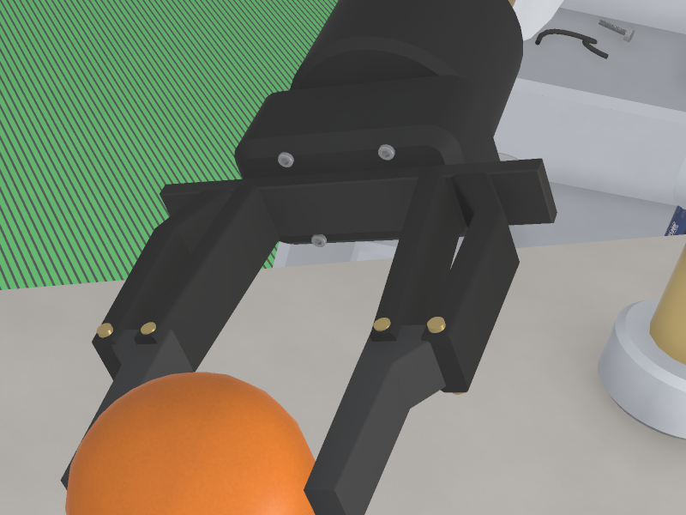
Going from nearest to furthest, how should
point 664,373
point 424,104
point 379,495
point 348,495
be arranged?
point 348,495
point 424,104
point 379,495
point 664,373

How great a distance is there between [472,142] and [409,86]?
0.027 metres

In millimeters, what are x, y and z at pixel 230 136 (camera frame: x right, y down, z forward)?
(-216, -233, 2664)

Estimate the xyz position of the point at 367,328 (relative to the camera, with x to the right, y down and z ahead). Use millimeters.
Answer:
(13, 36, 714)

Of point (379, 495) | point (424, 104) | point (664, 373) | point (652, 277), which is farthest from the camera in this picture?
point (652, 277)

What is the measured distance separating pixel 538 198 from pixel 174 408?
13.3cm

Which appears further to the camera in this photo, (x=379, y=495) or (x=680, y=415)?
(x=680, y=415)

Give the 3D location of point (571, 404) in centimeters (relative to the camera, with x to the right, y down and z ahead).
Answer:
(11.6, 7.4, 70.2)

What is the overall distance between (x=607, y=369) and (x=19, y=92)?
207.3cm

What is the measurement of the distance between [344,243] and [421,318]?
4.779ft

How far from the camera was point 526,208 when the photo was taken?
0.405 meters

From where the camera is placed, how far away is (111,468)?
31.9 centimetres

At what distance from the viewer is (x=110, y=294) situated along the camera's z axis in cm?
68.6

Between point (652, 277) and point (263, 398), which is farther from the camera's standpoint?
point (652, 277)

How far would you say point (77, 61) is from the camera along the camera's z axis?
9.073ft

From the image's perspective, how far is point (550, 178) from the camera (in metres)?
2.166

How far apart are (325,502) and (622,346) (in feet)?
1.308

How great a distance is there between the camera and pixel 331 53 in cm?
44.2

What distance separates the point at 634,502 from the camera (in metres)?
0.650

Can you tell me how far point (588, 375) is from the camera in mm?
726

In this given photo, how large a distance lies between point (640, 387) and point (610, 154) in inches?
58.90

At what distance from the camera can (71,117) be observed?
8.470 feet

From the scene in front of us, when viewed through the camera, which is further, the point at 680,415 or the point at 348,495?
the point at 680,415
